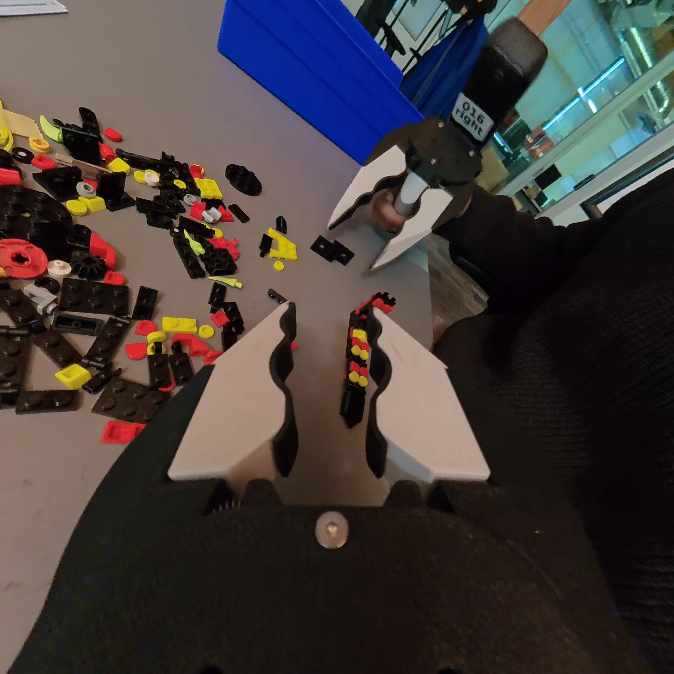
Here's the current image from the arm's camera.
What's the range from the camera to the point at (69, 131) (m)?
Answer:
~0.157 m.
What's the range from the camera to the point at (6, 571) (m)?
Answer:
~0.086 m.
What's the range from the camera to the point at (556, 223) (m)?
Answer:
~2.561 m.
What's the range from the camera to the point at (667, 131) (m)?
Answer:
~2.069 m.
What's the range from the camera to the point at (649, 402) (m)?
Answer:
~0.177 m.
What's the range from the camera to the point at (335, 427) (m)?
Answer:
~0.186 m.
